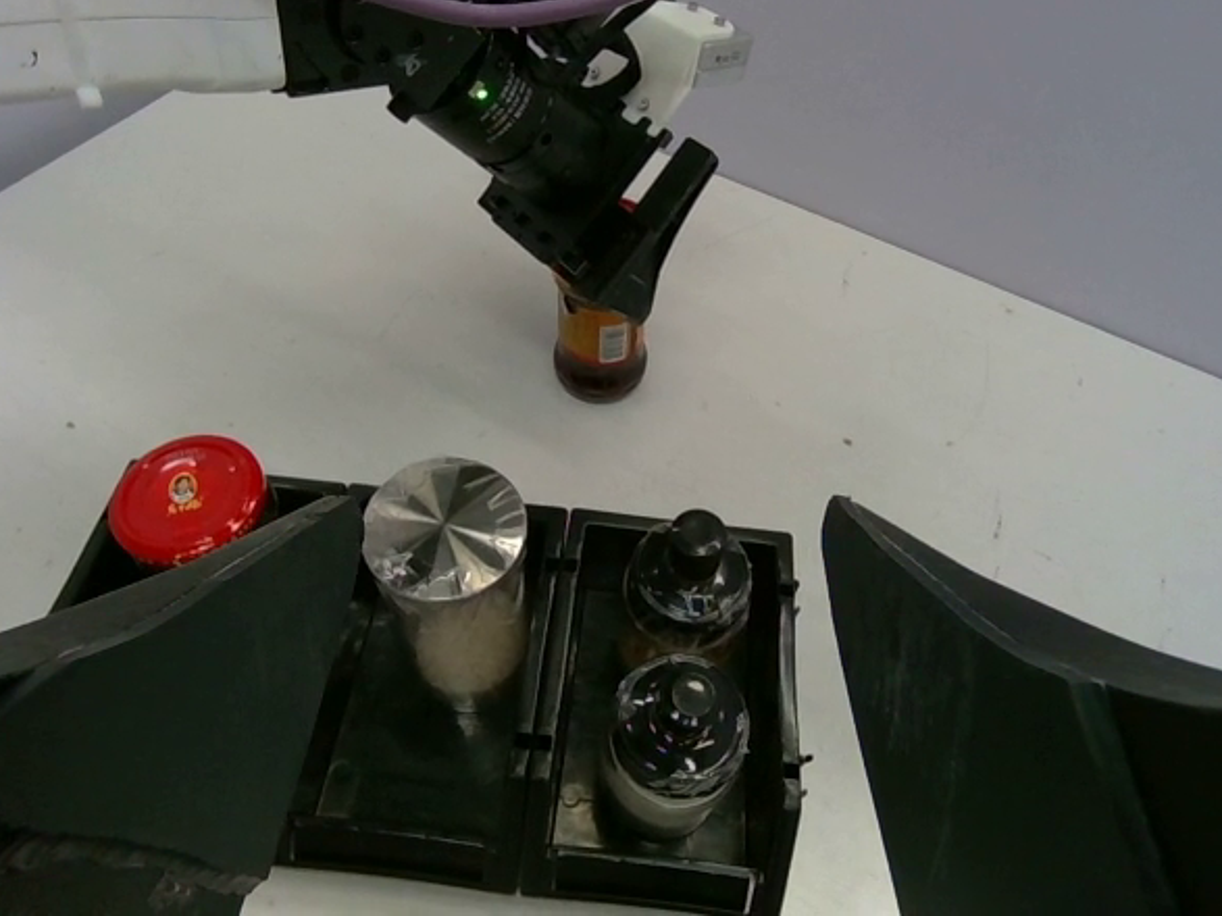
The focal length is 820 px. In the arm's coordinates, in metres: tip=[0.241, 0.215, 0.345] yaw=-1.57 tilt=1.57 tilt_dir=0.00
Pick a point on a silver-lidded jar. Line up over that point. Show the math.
Silver-lidded jar: pixel (444, 521)
Where the gripper would land: (585, 853)
Gap right in the image ≈ -0.063 m
Gap up in the image ≈ 0.103 m
Image right, in the arm's axes = (cos(yaw), sin(yaw)) = (cos(-1.57), sin(-1.57)) = (0.001, -1.000)
Image up, in the arm's axes = (-sin(yaw), cos(yaw)) = (1.000, 0.001)
Move = gap right * image right + gap up * image up = -0.063 * (0.001, -1.000) + 0.103 * (1.000, 0.001) = (0.103, 0.063) m
Target = tip + move = (0.241, 0.215) + (0.103, 0.063) = (0.344, 0.278) m
Distance to move = sqrt(0.103^2 + 0.063^2) = 0.121 m
Lined up before the move (within 0.02 m)? 0.121 >= 0.02, so no
